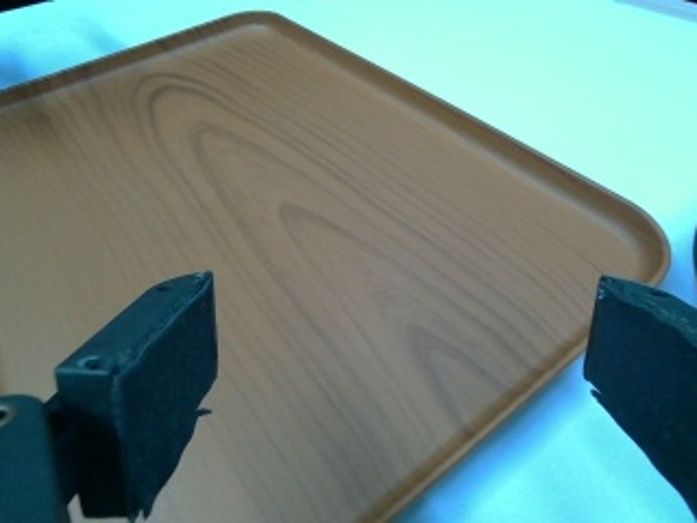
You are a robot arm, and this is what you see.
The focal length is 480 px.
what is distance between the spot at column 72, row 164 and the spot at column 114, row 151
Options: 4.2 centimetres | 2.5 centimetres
2.5 centimetres

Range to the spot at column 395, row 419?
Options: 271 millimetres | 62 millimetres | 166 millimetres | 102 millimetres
166 millimetres

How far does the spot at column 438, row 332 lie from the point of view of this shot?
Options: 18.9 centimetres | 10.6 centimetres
18.9 centimetres

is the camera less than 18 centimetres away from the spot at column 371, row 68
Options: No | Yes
No

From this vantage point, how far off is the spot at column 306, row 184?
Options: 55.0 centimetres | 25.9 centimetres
25.9 centimetres

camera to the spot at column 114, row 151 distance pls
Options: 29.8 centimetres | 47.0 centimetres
29.8 centimetres

